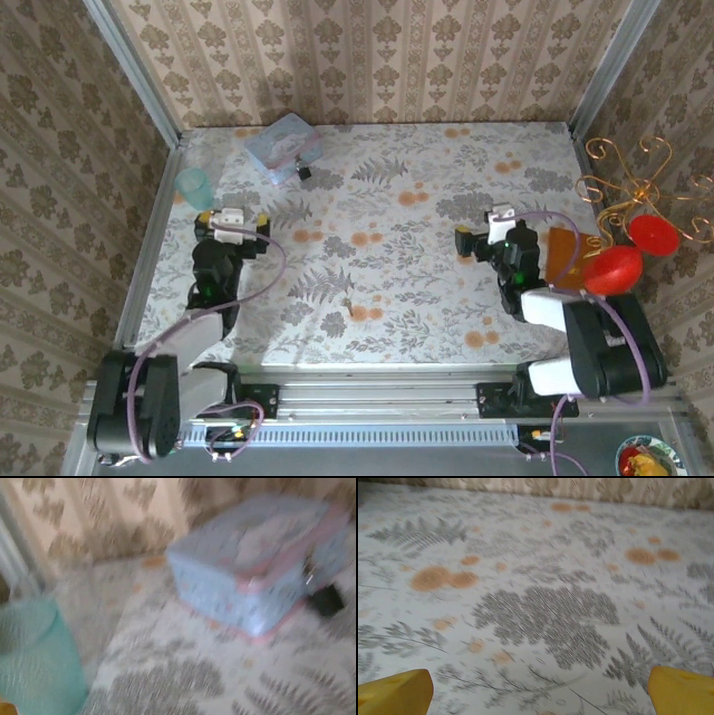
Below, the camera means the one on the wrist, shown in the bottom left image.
What's the minimum gripper opening that fits around the padlock located at [328, 599]?
Roughly 0.03 meters.
The cup located at [26, 662] or the box located at [257, 569], farther from camera?
The box is the more distant one.
So how far away from us is the padlock located at [328, 599] in this picture?
0.34 meters.
